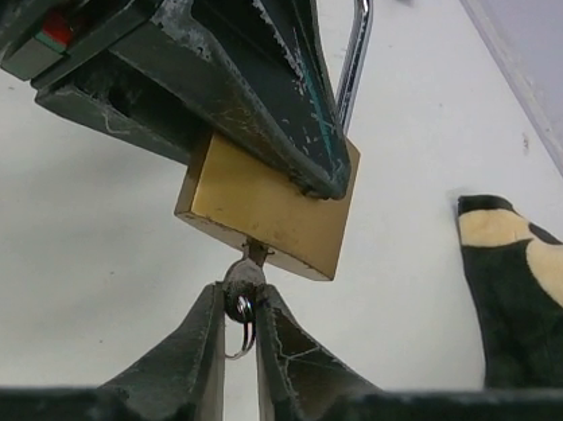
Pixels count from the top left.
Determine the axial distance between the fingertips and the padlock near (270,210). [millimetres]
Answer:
14 mm
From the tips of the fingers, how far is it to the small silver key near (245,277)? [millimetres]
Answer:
12 mm
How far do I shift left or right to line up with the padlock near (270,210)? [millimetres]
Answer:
right: 8 mm
